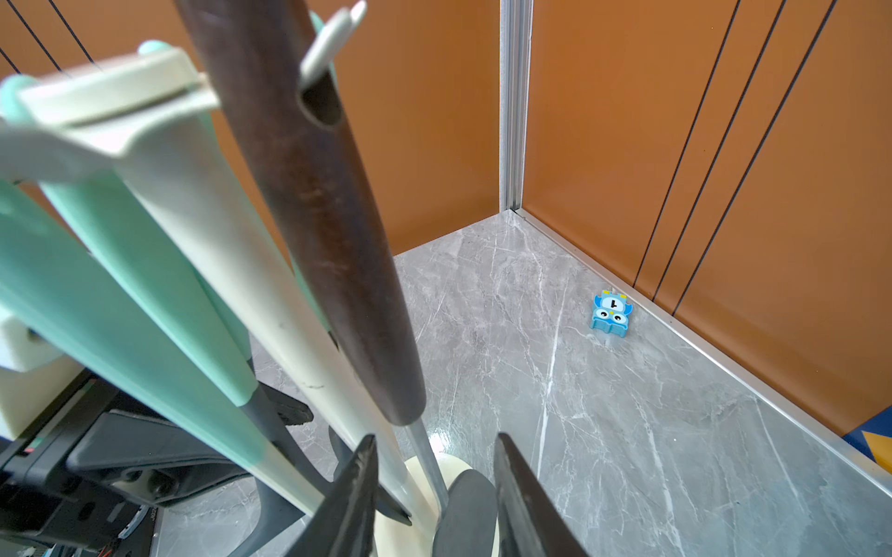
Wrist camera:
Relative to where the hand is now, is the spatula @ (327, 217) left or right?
Left.
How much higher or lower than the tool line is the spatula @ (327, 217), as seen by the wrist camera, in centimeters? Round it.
Up: 7 centimeters.
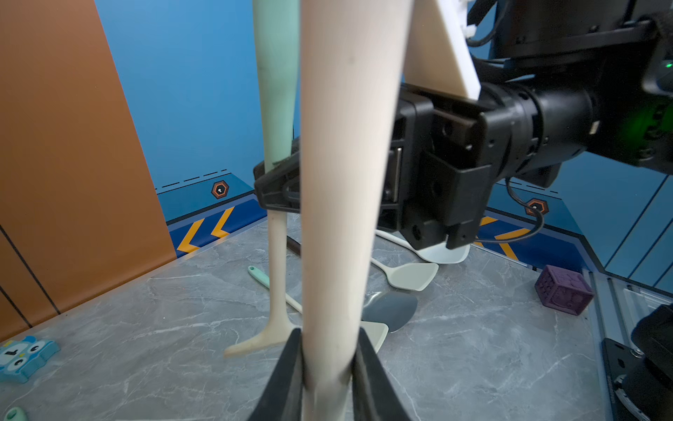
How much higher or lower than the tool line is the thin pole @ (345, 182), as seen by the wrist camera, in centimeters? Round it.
Up: 7 centimeters.
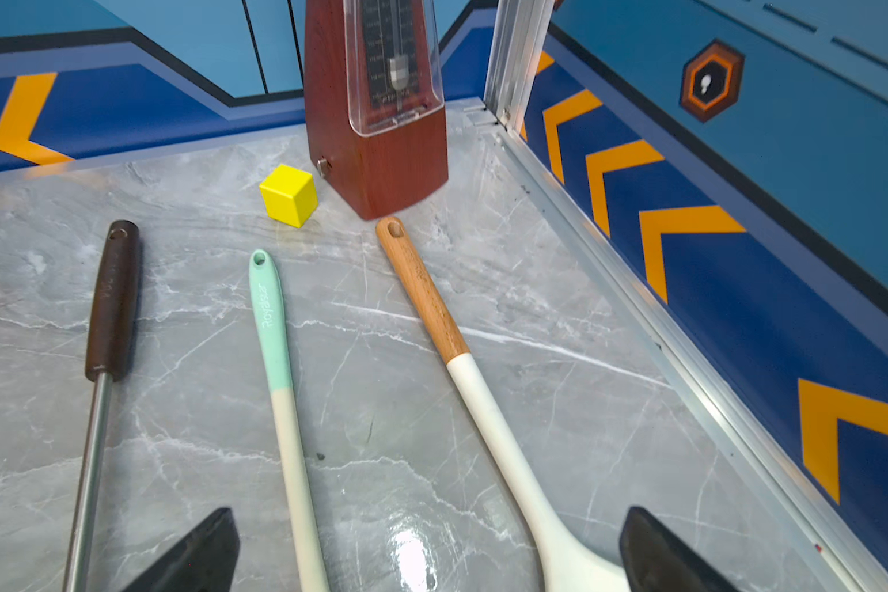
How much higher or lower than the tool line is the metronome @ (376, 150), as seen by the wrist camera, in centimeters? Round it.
Up: 6 centimeters.
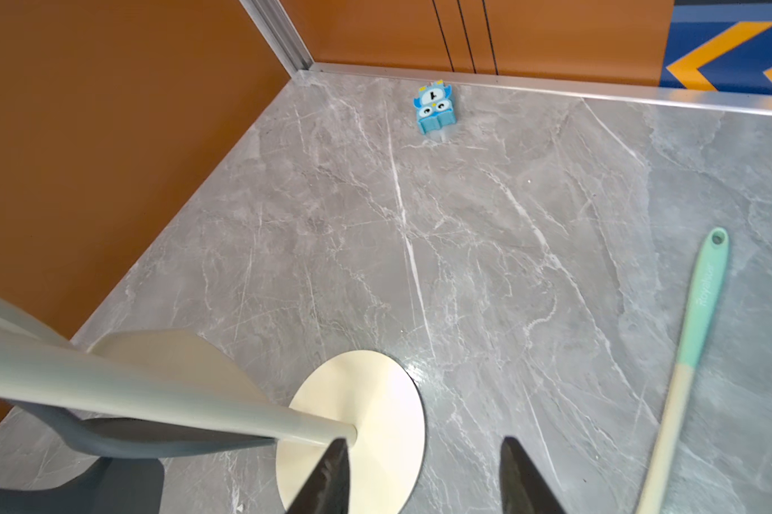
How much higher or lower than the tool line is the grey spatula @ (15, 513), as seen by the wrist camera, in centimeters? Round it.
Down: 7 centimeters.
